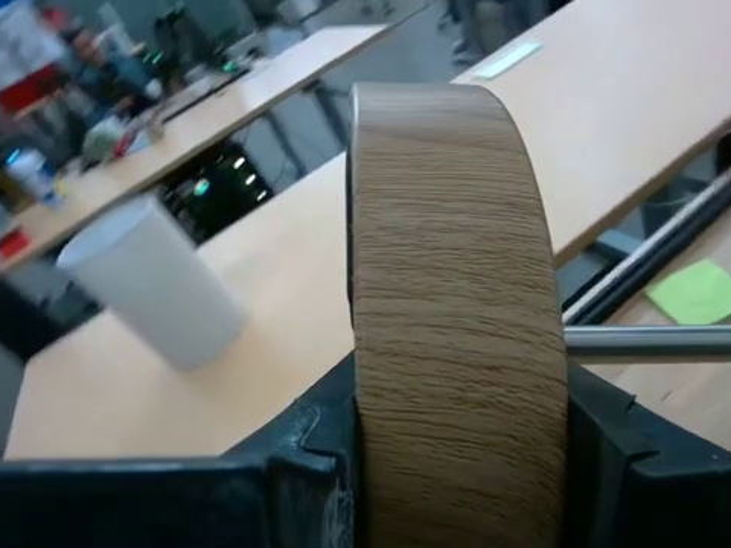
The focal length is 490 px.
The spot at pixel (250, 64) is how far from the camera (mm)? Number only.
2431
Can you tell how far the spot at pixel (727, 186) is from the camera (mm)? Number only.
514
depth from camera for the spot at pixel (20, 451)
Give it in mm. Number only.
897
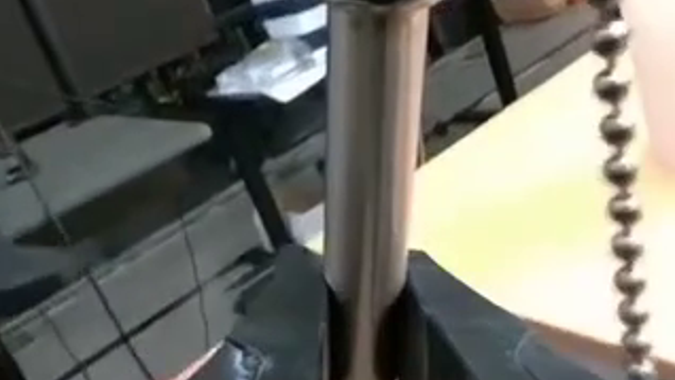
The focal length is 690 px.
The spot at pixel (667, 323) is how far from the camera (mm)? Number only.
582
Can you tell how far the spot at pixel (236, 151) is from the camera (mm)? Number only.
2362
depth from camera for the spot at pixel (15, 24)
Give it in mm. Number only.
1410
